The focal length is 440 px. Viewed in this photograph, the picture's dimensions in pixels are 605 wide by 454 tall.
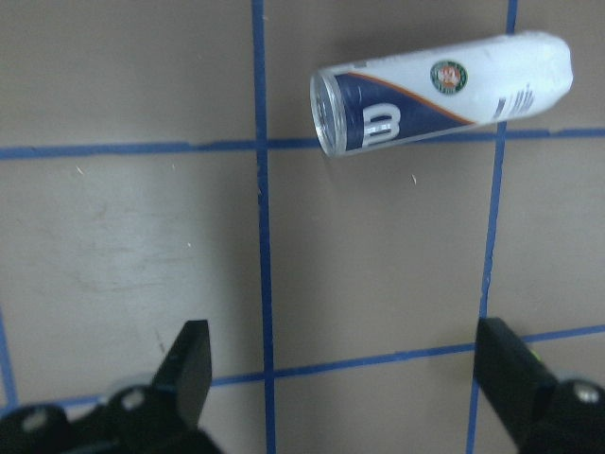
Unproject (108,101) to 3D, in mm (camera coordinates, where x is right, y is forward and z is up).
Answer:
(-147, 323, 92)

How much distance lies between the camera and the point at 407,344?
43.2 cm

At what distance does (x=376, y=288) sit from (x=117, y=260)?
0.227m

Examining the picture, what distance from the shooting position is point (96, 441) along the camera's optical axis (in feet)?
0.307

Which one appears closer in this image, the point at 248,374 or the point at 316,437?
the point at 248,374

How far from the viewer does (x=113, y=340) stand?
0.366 meters

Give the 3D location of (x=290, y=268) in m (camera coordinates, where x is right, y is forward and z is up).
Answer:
(-0.014, 0.386, -0.037)

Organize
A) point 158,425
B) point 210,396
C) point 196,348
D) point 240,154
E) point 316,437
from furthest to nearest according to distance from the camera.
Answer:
1. point 316,437
2. point 210,396
3. point 240,154
4. point 196,348
5. point 158,425

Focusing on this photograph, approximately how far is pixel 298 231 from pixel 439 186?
13.7 cm

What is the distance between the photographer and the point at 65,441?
0.094 m

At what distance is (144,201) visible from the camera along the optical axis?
34.6cm

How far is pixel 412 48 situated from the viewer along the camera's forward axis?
14.41 inches

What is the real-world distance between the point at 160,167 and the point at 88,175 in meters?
0.053

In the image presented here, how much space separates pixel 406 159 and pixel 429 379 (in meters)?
0.227

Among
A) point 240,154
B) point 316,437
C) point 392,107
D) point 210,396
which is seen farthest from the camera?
point 316,437

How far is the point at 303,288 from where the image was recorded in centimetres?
39.4

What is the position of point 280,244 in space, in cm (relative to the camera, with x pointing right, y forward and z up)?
(-2.3, 37.9, -1.6)

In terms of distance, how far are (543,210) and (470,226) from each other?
3.21 inches

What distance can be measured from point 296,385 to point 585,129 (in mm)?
375

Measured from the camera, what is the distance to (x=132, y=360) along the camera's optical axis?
37.4 cm

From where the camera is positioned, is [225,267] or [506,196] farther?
[506,196]

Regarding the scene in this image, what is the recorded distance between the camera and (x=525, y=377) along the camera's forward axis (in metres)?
0.110

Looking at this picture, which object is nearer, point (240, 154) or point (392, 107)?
point (392, 107)
